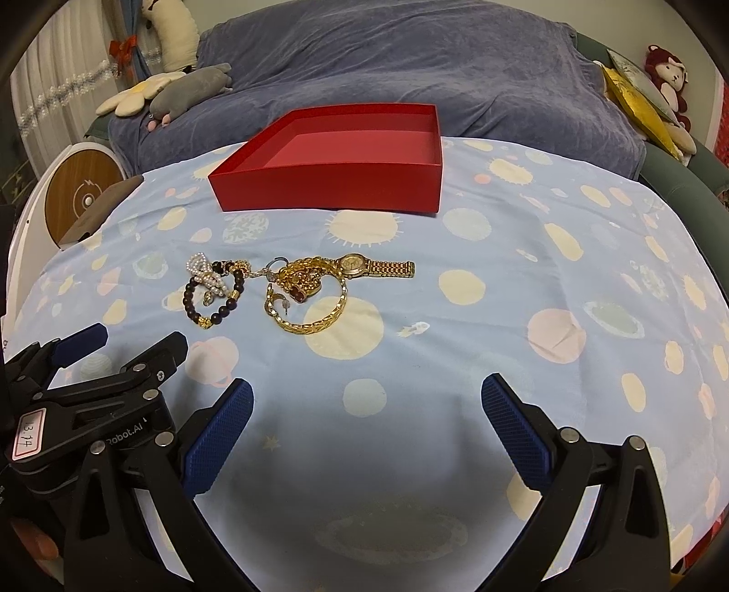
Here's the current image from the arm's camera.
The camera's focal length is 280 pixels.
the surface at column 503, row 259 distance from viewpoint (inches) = 8.3
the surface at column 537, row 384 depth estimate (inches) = 5.6
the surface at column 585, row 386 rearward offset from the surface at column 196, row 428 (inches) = 2.6
